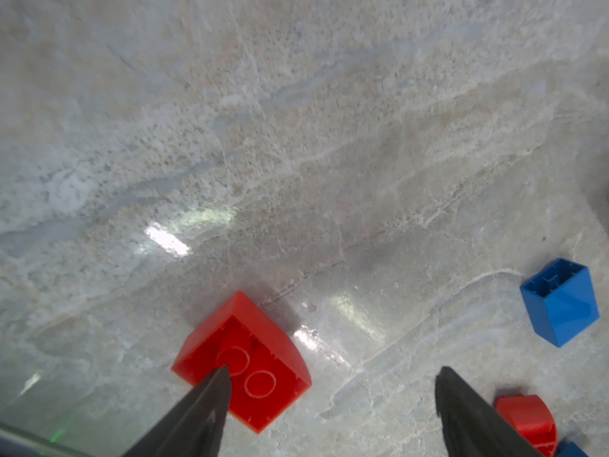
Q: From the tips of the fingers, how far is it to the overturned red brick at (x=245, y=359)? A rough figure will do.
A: 36 mm
